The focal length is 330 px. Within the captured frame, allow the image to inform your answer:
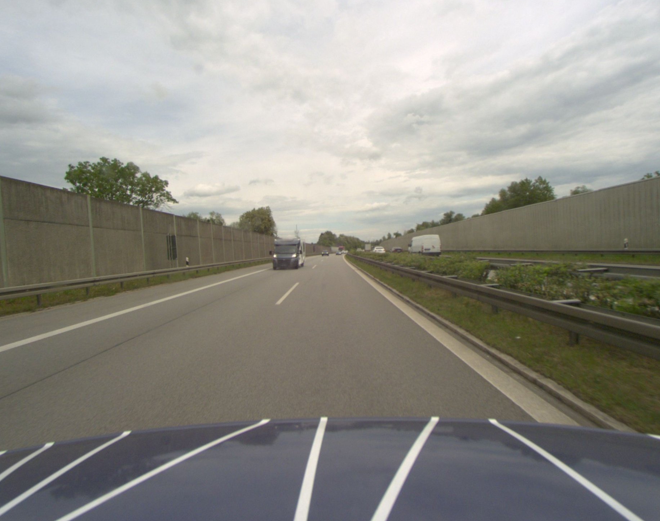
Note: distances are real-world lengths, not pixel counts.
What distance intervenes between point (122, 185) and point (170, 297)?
36.9m

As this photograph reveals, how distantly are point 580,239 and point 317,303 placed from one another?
883 inches

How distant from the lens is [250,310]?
9202 mm

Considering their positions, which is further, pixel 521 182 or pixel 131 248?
pixel 521 182

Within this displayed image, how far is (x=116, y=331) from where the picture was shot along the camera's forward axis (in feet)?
23.4

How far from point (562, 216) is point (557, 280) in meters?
23.6

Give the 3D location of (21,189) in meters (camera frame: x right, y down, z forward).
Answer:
(-10.73, -2.46, 11.14)

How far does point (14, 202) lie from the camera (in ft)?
35.7

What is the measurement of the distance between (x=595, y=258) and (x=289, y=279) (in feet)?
59.0

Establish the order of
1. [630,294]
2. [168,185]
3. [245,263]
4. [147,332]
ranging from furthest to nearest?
1. [168,185]
2. [245,263]
3. [147,332]
4. [630,294]

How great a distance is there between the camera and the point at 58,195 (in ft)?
41.6

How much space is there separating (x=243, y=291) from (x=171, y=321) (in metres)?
5.49

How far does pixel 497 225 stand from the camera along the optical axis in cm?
3484

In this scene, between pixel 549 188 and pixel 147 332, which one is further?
pixel 549 188

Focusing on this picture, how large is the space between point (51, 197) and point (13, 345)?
343 inches

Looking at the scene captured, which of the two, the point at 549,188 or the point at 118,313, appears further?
the point at 549,188

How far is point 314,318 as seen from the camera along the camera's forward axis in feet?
26.2

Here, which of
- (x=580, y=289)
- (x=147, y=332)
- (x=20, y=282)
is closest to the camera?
(x=580, y=289)

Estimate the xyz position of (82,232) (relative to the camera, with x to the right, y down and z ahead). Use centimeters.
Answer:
(-1064, -120, 1387)

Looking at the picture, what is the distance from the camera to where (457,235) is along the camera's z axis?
46.2 metres

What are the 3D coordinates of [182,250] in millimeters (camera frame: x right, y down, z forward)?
(-10523, -727, 23055)

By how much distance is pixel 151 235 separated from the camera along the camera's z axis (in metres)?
19.2

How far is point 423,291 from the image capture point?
10257 mm
